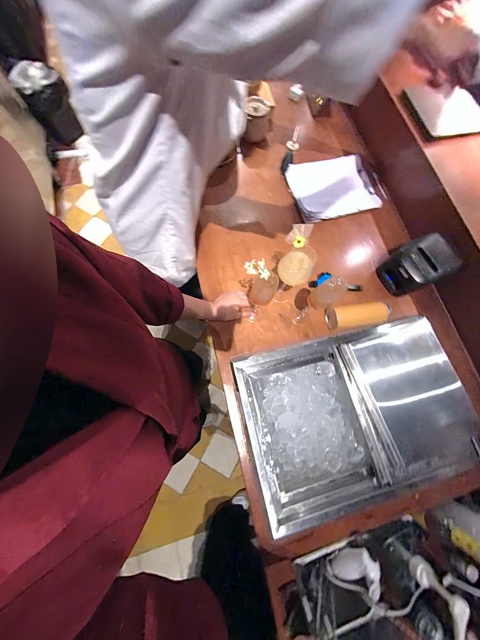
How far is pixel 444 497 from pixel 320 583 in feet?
1.304

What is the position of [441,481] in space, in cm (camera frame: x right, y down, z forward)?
(54.9, 43.9, 58.8)

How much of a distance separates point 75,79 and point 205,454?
1515 millimetres

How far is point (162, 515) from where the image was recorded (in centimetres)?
117.6

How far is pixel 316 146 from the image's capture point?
0.924 m

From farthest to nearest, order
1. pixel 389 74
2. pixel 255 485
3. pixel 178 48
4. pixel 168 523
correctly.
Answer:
pixel 168 523, pixel 389 74, pixel 255 485, pixel 178 48

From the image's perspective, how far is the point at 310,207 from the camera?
29.83 inches

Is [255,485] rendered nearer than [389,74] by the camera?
Yes

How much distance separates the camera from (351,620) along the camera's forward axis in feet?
1.669

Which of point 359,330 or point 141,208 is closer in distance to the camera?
point 141,208

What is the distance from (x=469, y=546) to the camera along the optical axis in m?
0.478

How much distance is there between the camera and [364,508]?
55.0 centimetres

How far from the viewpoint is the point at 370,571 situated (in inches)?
18.43

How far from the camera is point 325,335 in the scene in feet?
2.174

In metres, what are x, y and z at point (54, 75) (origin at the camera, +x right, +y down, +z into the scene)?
(-1.255, -1.655, 1.464)

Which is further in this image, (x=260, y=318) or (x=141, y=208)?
(x=260, y=318)

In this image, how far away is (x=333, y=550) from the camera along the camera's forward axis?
0.538 m

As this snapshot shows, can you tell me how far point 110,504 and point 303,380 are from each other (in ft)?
2.011

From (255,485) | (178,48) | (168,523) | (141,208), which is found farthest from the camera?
(168,523)

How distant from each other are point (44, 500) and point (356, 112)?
1311 mm

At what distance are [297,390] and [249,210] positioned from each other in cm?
65.3

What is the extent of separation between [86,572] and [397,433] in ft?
2.357

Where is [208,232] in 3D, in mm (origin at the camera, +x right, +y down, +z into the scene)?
(-107, -292, 725)
